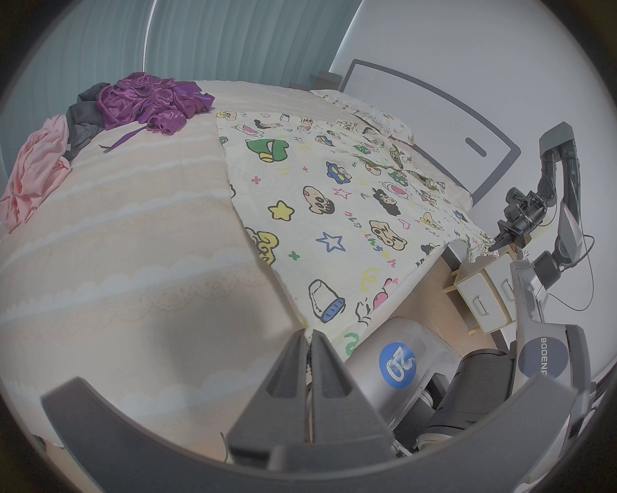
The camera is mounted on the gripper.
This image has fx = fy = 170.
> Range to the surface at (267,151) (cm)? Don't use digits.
Twenty centimetres
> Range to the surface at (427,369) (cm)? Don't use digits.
Twenty-seven centimetres
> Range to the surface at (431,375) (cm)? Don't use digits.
Twenty-six centimetres
